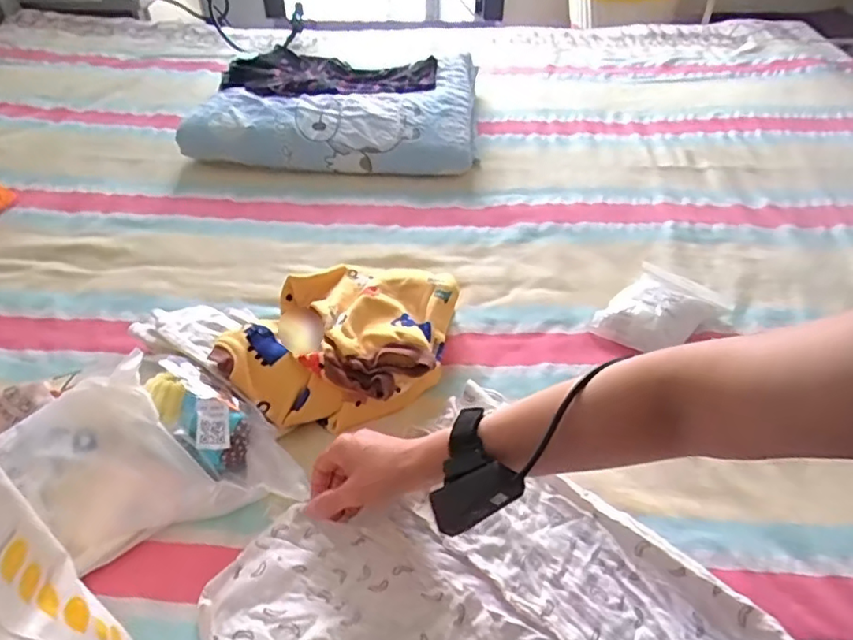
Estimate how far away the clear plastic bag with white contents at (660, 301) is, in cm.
72.3
